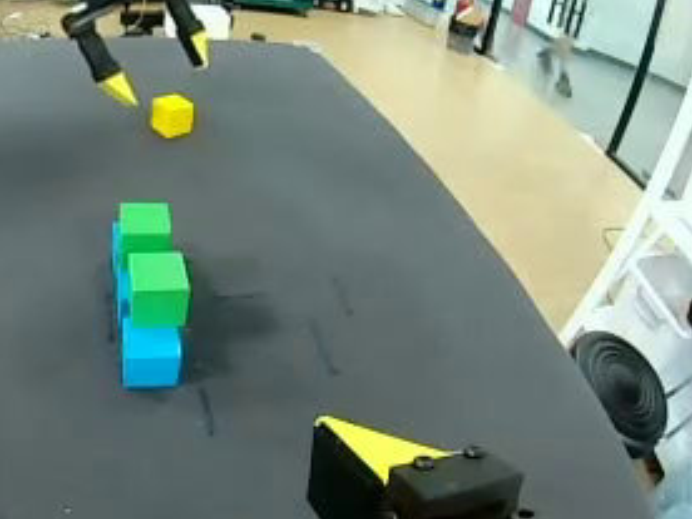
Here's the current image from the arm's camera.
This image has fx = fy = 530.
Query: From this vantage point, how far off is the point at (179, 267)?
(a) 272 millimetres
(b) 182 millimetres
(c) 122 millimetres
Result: a
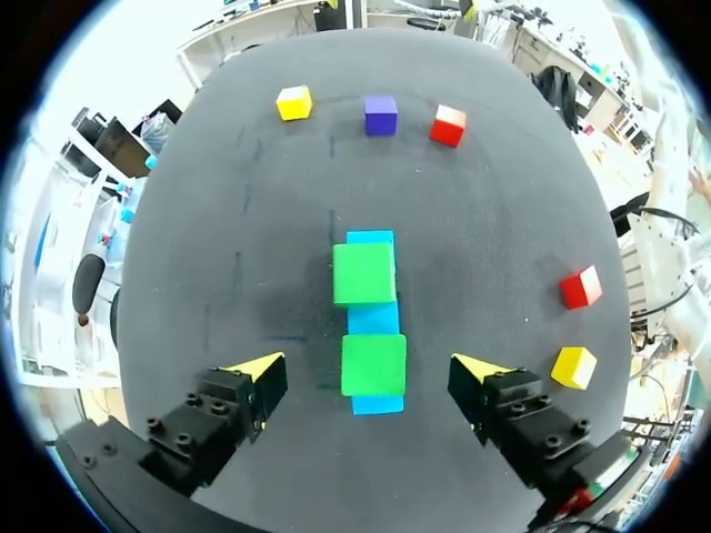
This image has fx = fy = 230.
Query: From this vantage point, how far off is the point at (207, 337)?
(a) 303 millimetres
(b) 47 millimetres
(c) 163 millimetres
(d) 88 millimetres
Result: c
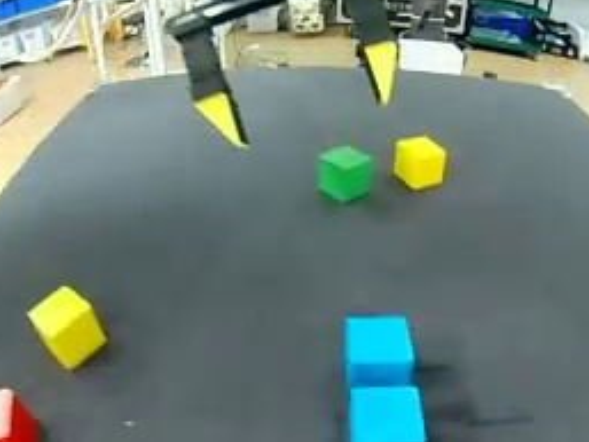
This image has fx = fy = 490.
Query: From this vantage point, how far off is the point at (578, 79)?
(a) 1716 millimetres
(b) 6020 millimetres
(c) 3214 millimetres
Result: c
